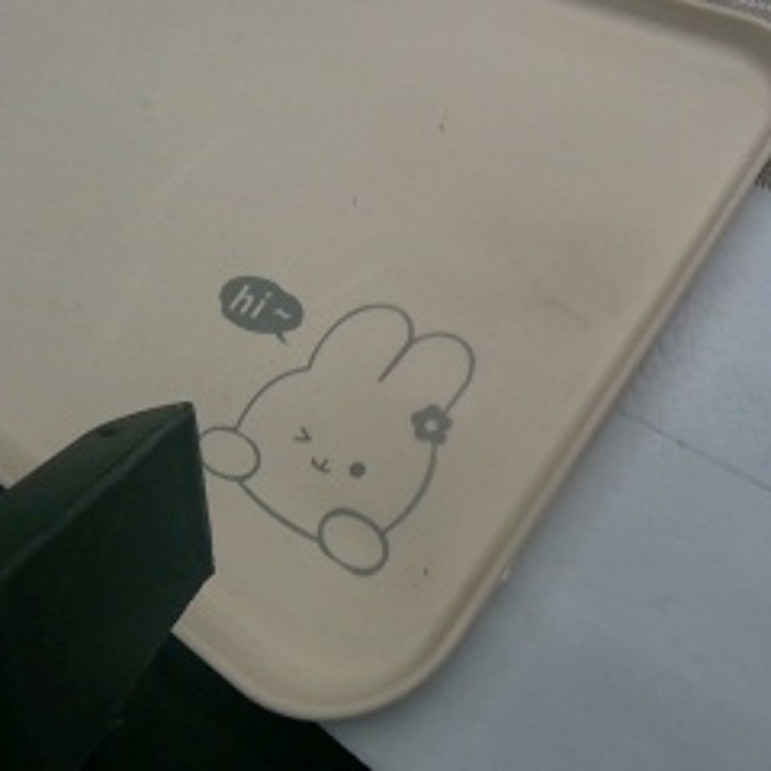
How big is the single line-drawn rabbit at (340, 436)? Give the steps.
Real span ≈ 6.6 cm
Edges: (279, 521), (415, 334)
Span in the image = √((415 − 279)² + (521 − 334)²) = 231 px
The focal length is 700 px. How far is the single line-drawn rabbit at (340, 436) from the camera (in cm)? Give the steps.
Depth = focal length × real span / span in the image = 700 × 6.6 / 231 = 20.0 cm
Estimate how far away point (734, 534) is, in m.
0.176
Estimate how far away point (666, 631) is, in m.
0.166
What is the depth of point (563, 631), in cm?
16.8
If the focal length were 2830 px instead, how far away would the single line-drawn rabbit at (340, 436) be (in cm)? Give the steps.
Depth = focal length × real span / span in the image = 2830 × 6.6 / 231 = 80.9 cm
